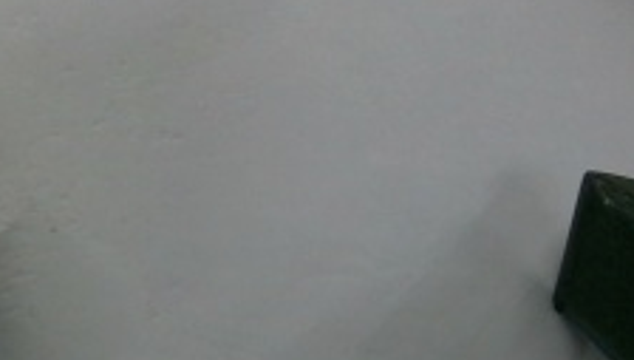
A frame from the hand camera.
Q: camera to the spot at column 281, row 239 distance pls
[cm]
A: The distance between the lens and the spot at column 281, row 239 is 10 cm.
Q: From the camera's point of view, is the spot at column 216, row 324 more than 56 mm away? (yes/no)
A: Yes.
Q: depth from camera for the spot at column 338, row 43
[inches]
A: In camera coordinates, the spot at column 338, row 43 has a depth of 5 in.
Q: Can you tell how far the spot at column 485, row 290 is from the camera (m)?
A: The spot at column 485, row 290 has a depth from the camera of 0.10 m.
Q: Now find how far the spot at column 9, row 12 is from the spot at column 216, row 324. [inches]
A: The spot at column 216, row 324 and the spot at column 9, row 12 sit about 3 in from each other.
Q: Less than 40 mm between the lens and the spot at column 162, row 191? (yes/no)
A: No.
